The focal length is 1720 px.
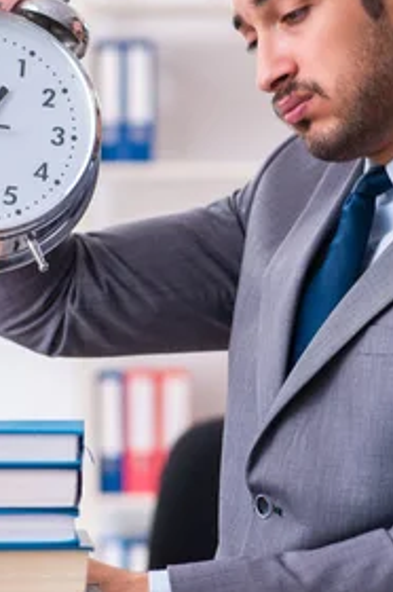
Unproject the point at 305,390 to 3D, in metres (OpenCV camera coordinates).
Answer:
(0.09, 0.08, 1.47)

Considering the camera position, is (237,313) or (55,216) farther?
(237,313)

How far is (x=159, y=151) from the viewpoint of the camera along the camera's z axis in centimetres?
496

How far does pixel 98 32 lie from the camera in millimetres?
4914

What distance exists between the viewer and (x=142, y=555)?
461cm

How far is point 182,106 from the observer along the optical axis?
4940 mm

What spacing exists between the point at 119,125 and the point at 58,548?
348cm

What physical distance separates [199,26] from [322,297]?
339cm

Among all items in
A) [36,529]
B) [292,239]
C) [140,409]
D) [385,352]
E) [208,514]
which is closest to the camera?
[36,529]

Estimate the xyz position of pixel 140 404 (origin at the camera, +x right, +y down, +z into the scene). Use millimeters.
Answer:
(-147, 286, 4524)

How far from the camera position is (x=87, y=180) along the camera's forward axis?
135 cm

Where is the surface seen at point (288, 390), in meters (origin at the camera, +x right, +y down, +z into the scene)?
(0.08, 0.08, 1.47)

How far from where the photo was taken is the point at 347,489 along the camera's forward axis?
1.43 m

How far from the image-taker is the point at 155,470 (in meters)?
4.50

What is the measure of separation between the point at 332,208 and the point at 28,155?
0.42m

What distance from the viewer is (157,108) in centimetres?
489

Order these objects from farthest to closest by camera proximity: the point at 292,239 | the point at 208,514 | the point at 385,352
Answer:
the point at 208,514, the point at 292,239, the point at 385,352

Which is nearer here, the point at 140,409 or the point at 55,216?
the point at 55,216

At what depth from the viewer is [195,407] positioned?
4920mm

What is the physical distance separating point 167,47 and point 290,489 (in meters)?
3.55

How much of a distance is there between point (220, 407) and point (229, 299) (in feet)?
10.2

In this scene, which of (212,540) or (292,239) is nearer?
(292,239)

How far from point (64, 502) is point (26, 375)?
3.68 m
